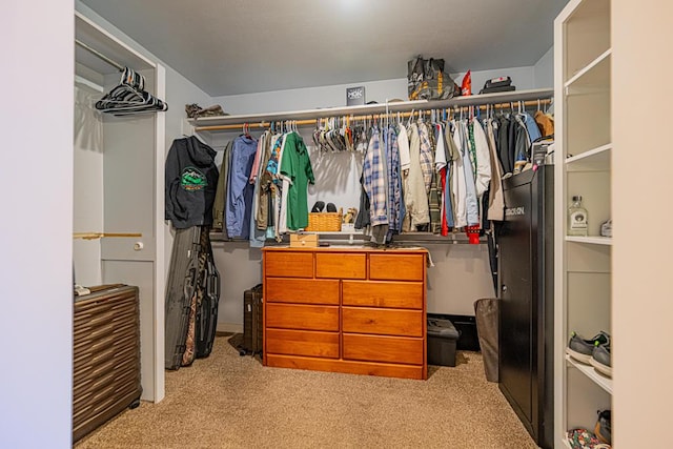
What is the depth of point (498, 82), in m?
2.379
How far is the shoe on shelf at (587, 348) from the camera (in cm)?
127.9
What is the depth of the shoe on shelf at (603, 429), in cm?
125.2
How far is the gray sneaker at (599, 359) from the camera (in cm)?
117.8
